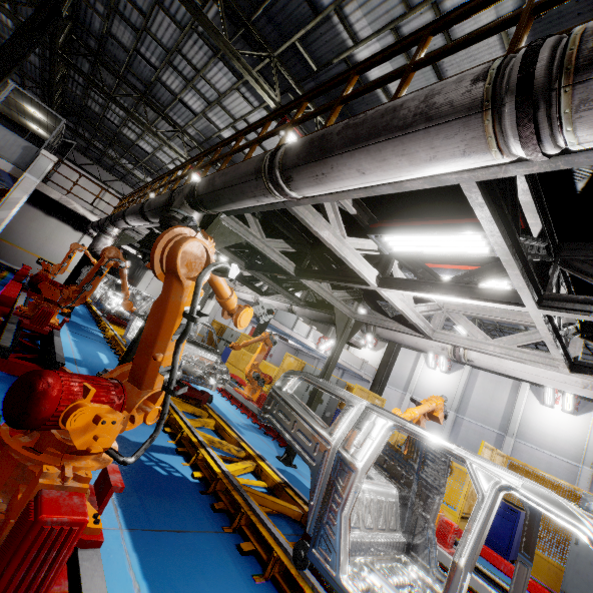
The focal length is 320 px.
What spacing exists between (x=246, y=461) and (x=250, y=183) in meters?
4.34

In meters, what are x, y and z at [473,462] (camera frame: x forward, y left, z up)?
(2.40, -1.32, -1.23)

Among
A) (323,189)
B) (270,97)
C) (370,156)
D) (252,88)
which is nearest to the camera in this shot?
(370,156)

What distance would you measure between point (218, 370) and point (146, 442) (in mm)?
5658

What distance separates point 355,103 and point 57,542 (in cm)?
1041

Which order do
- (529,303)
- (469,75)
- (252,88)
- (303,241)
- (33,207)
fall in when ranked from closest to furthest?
(469,75) → (529,303) → (303,241) → (252,88) → (33,207)

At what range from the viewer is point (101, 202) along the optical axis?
2585 centimetres

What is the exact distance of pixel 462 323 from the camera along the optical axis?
18.7 feet

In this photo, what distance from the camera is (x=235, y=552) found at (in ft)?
10.6

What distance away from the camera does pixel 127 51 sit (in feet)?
37.4

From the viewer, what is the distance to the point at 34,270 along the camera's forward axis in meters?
17.7

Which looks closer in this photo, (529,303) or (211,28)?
(529,303)

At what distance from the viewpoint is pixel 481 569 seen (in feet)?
16.7

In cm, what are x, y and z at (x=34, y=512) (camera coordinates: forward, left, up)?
(155, 122, -101)

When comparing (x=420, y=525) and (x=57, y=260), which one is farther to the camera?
(x=57, y=260)

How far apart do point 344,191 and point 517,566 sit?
3.92 metres

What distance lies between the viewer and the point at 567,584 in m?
6.63

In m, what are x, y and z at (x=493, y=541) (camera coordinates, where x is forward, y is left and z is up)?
(7.41, -4.51, -5.59)

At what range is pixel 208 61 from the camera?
32.8ft

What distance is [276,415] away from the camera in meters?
3.69

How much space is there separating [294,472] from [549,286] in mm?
5558

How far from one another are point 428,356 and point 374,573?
26966 millimetres

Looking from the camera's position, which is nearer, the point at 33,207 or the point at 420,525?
the point at 420,525
